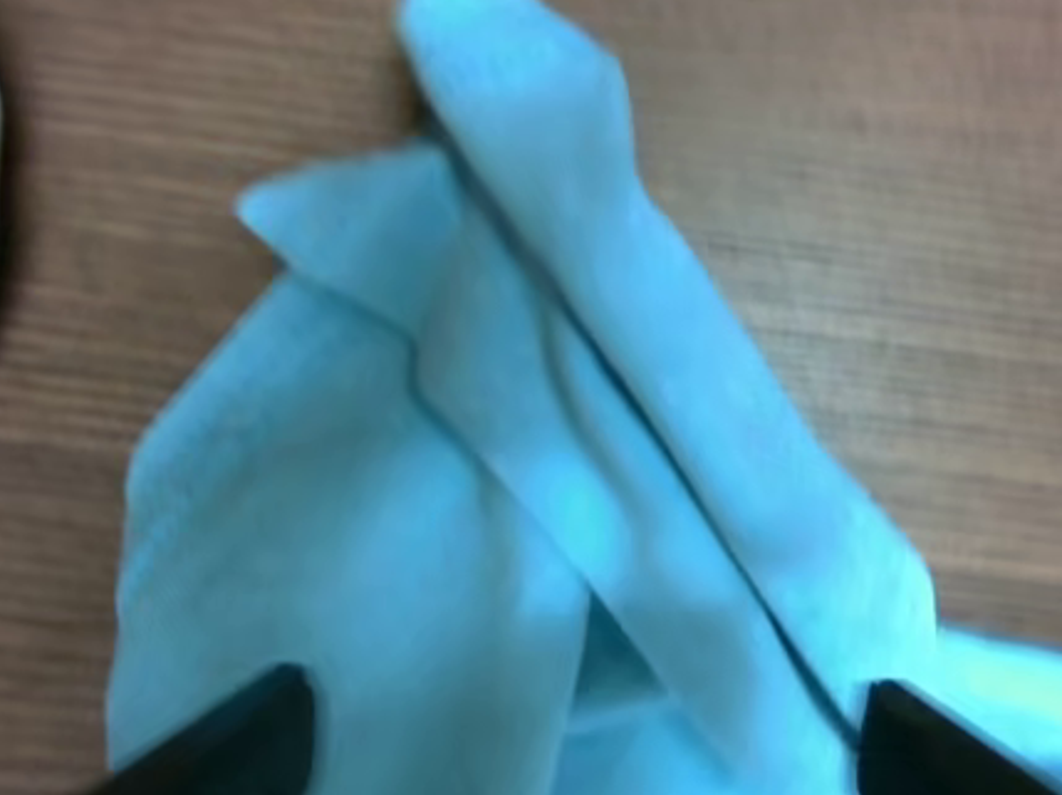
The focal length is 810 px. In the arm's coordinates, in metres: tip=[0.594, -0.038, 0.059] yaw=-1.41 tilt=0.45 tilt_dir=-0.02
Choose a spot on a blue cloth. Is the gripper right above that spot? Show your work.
Blue cloth: at (493, 499)
Spot straight below the gripper: (564, 616)
Gap right in the picture ≈ -0.012 m
Gap up in the picture ≈ 0.020 m
Picture right, in the arm's axes = (cos(yaw), sin(yaw)) = (cos(-1.41), sin(-1.41)) = (0.160, -0.987)
Picture up, in the arm's axes = (-sin(yaw), cos(yaw)) = (0.987, 0.160)
Move = gap right × picture right + gap up × picture up = -0.012 × (0.160, -0.987) + 0.020 × (0.987, 0.160) = (0.018, 0.015) m
New position = tip + move = (0.594, -0.038) + (0.018, 0.015) = (0.612, -0.023) m
Distance to move = √(0.018² + 0.015²) = 0.023 m
Lined up (within 0.02 m)? 0.023 ≥ 0.02, so no
